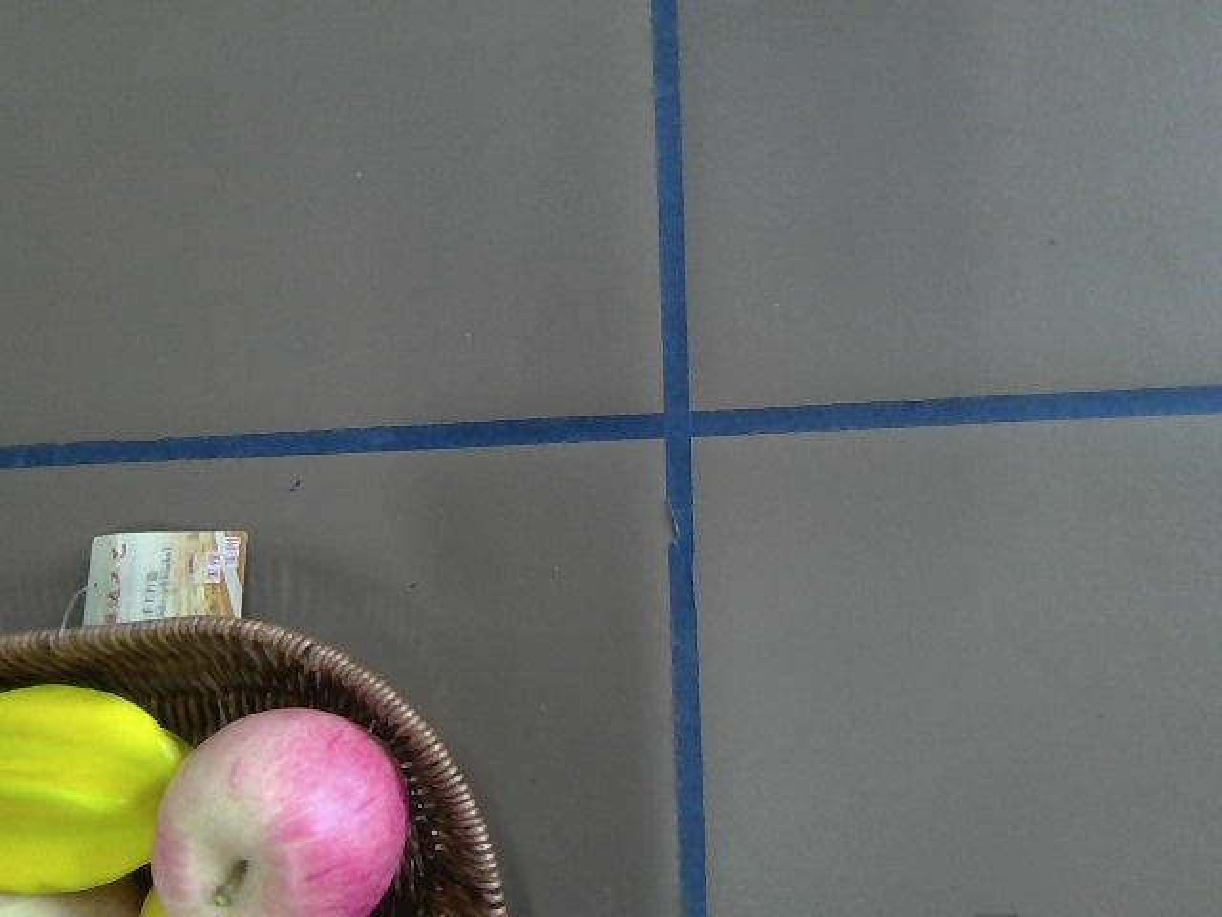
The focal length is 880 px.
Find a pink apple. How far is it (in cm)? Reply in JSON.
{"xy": [281, 820], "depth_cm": 27.7}
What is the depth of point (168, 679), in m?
0.353
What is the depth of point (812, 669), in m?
0.338
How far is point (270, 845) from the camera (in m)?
0.276
